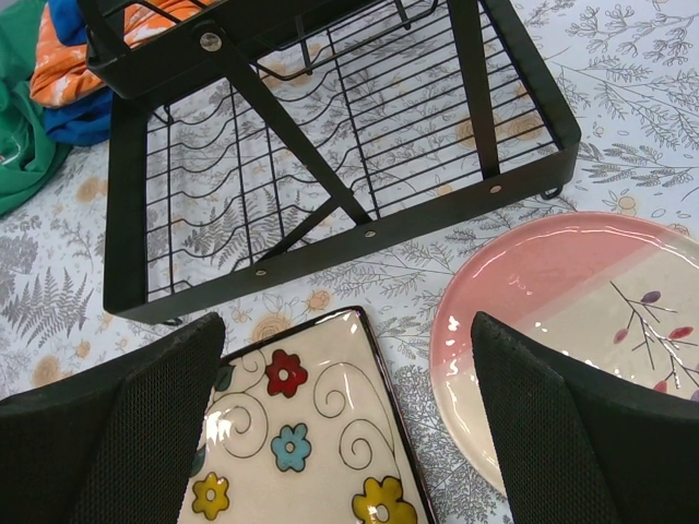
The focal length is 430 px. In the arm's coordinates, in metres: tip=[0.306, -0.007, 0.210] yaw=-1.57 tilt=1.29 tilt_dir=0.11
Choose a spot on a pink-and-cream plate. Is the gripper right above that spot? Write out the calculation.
Pink-and-cream plate: at (601, 286)
Spot straight below the gripper: (438, 386)
Gap right in the picture ≈ 0.119 m
Gap up in the picture ≈ 0.062 m
Picture right, in the arm's axes = (cos(yaw), sin(yaw)) = (cos(-1.57), sin(-1.57)) = (0.001, -1.000)
Picture up, in the arm's axes = (-sin(yaw), cos(yaw)) = (1.000, 0.001)
Move = gap right × picture right + gap up × picture up = 0.119 × (0.001, -1.000) + 0.062 × (1.000, 0.001) = (0.062, -0.119) m
New position = tip + move = (0.306, -0.007) + (0.062, -0.119) = (0.368, -0.126) m
Length of the move = √(0.062² + (-0.119)²) = 0.134 m
Lined up (within 0.02 m)? 0.134 ≥ 0.02, so no
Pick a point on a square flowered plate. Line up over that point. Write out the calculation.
Square flowered plate: at (304, 442)
Spot straight below the gripper: (438, 386)
Gap right in the picture ≈ -0.108 m
Gap up in the picture ≈ -0.038 m
Picture right, in the arm's axes = (cos(yaw), sin(yaw)) = (cos(-1.57), sin(-1.57)) = (0.001, -1.000)
Picture up, in the arm's axes = (-sin(yaw), cos(yaw)) = (1.000, 0.001)
Move = gap right × picture right + gap up × picture up = -0.108 × (0.001, -1.000) + (-0.038) × (1.000, 0.001) = (-0.038, 0.108) m
New position = tip + move = (0.306, -0.007) + (-0.038, 0.108) = (0.268, 0.101) m
Length of the move = √((-0.038)² + 0.108²) = 0.114 m
Lined up before moving (within 0.02 m)? 0.114 ≥ 0.02, so no
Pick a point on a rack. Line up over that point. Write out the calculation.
Rack: at (307, 153)
Spot straight below the gripper: (438, 386)
Gap right in the picture ≈ -0.038 m
Gap up in the picture ≈ 0.110 m
Picture right, in the arm's axes = (cos(yaw), sin(yaw)) = (cos(-1.57), sin(-1.57)) = (0.001, -1.000)
Picture up, in the arm's axes = (-sin(yaw), cos(yaw)) = (1.000, 0.001)
Move = gap right × picture right + gap up × picture up = -0.038 × (0.001, -1.000) + 0.110 × (1.000, 0.001) = (0.110, 0.038) m
New position = tip + move = (0.306, -0.007) + (0.110, 0.038) = (0.416, 0.031) m
Length of the move = √(0.110² + 0.038²) = 0.116 m
Lined up before moving (within 0.02 m)? 0.116 ≥ 0.02, so no
